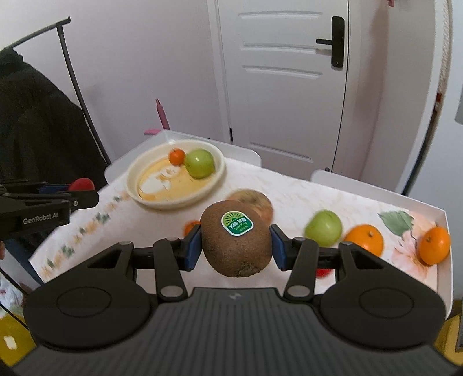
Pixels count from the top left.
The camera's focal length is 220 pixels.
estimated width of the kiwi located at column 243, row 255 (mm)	40
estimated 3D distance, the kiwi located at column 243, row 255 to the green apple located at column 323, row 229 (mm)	181
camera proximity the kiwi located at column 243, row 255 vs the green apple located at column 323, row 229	kiwi
